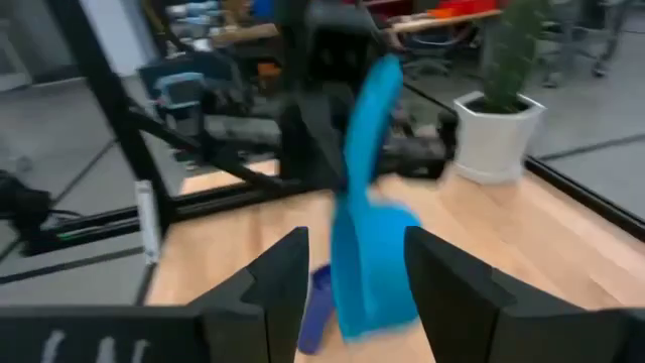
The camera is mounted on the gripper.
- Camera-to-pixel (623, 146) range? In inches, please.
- It's 76.1 inches away.
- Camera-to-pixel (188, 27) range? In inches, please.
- It's 87.2 inches away.
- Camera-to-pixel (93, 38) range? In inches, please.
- It's 18.2 inches away.
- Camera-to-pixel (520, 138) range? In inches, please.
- It's 21.2 inches away.
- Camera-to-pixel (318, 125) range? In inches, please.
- It's 7.4 inches away.
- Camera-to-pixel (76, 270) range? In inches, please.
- It's 68.2 inches away.
